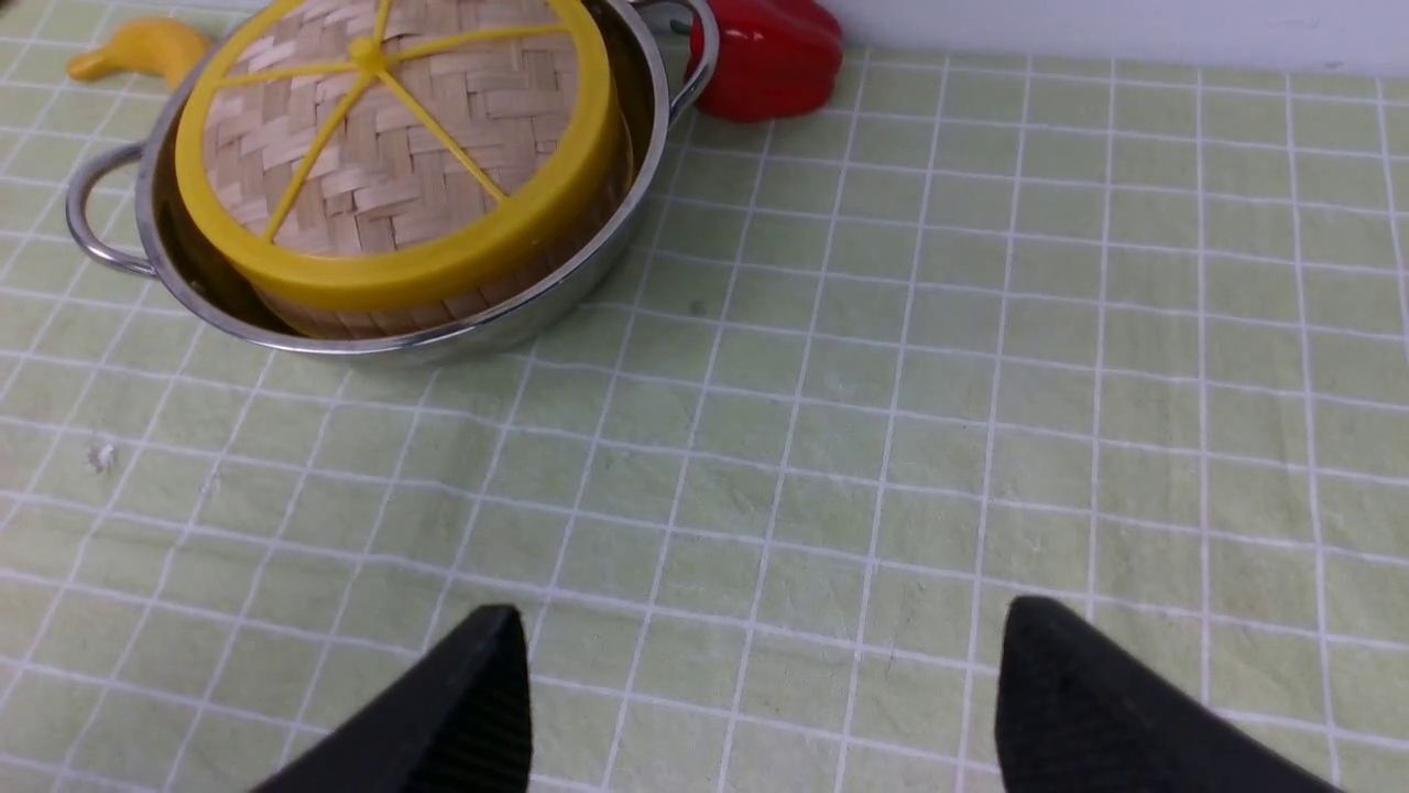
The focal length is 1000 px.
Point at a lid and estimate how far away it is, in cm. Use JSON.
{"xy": [399, 139], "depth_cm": 46.4}
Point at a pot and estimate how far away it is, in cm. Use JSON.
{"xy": [183, 260], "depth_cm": 48.6}
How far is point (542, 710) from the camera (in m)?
0.434
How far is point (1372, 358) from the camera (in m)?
0.478
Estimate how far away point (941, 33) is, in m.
0.588
